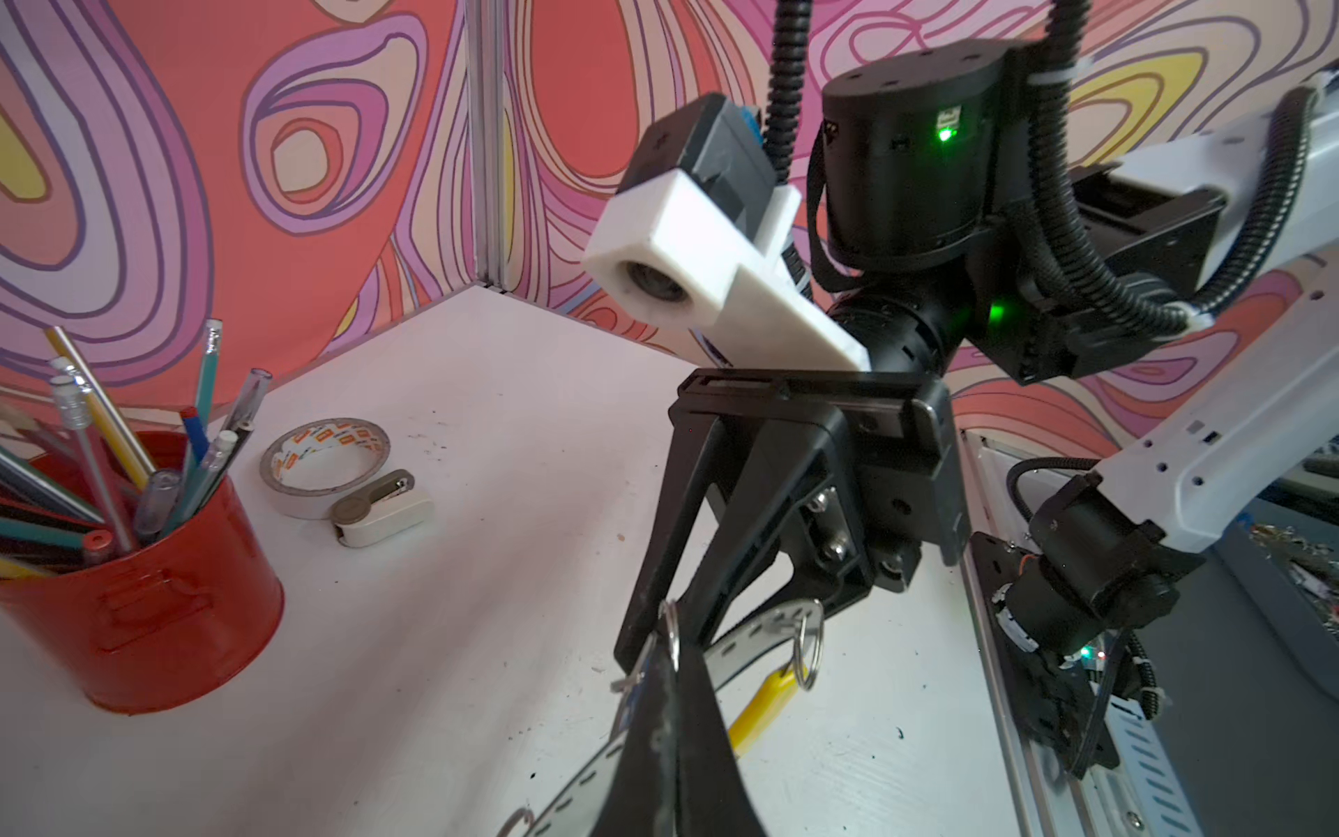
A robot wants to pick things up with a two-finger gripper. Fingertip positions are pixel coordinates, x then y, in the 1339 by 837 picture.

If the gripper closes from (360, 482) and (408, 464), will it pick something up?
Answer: Yes

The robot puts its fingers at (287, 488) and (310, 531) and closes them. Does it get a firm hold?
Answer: No

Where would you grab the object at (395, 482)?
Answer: [[353, 475], [441, 485]]

